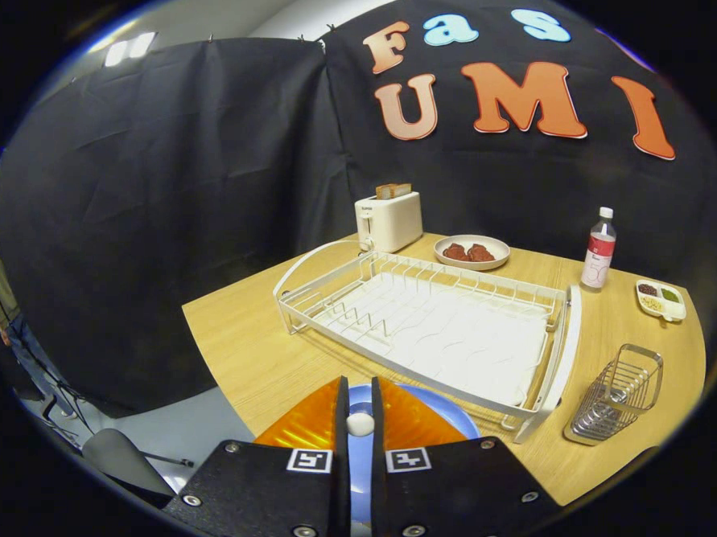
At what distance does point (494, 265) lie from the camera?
0.518m

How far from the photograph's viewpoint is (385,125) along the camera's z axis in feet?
2.778

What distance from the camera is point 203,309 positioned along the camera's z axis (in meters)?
0.544

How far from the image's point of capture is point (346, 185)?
1060 millimetres

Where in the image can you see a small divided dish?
(661, 299)

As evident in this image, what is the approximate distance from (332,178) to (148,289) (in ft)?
2.993

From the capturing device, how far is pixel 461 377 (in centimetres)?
27.5

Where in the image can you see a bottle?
(598, 248)

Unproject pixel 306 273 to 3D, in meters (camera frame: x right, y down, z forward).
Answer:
(-0.133, 0.015, 0.664)

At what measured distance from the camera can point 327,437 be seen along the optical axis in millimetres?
78

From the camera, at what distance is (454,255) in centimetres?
60.4

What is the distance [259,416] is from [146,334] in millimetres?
965

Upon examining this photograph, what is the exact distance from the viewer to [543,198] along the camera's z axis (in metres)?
0.564

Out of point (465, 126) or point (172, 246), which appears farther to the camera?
point (172, 246)

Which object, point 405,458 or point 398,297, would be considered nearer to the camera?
point 405,458

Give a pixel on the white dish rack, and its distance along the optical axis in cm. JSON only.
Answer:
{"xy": [439, 326], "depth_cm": 37.3}

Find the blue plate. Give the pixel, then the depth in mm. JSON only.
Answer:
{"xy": [462, 419], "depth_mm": 202}

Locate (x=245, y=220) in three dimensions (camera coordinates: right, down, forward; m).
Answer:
(-0.429, -0.211, 0.928)

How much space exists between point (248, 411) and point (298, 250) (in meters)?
0.883

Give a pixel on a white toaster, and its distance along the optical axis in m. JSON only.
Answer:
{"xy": [389, 219], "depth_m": 0.635}

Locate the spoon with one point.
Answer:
(360, 424)

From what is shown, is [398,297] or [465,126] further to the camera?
[465,126]

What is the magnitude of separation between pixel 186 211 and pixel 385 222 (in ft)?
2.360
